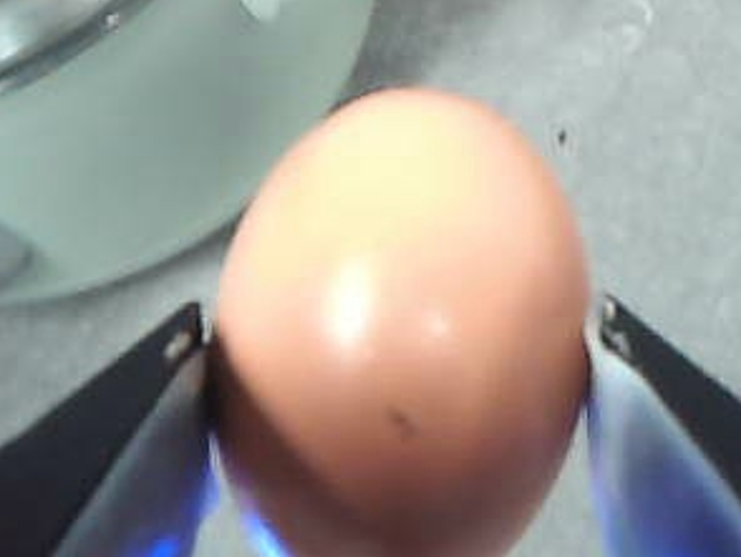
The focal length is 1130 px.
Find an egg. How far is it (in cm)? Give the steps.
Location: (399, 354)
Opposite edges: (212, 351), (583, 351)
Size in the image = 583 - 212 = 371 px
True size ≈ 3.8 cm
Distance = focal length × true size / size in the image = 1130 × 3.8 / 371 = 11.6 cm
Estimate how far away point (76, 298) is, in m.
0.398
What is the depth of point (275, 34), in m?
0.328
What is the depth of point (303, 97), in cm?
36.0
